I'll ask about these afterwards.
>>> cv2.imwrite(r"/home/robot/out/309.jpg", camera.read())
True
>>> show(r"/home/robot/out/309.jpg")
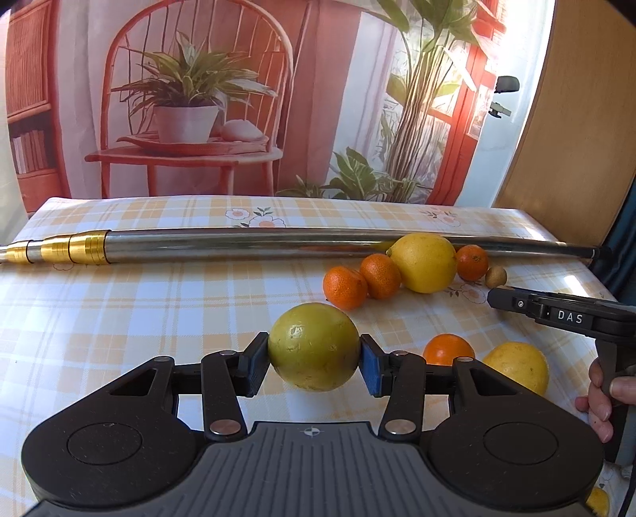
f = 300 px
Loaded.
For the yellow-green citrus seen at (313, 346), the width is 42mm.
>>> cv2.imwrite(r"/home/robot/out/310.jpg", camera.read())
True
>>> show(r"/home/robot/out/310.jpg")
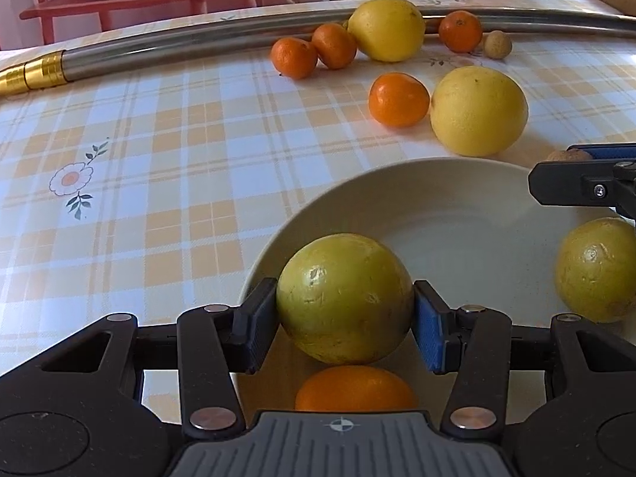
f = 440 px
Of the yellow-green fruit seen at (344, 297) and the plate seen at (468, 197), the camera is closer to the yellow-green fruit.
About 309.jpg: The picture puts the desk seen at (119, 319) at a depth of 185mm.
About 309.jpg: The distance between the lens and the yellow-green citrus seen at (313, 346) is 124mm.
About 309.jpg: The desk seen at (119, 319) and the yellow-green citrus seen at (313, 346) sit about 156mm from each other.
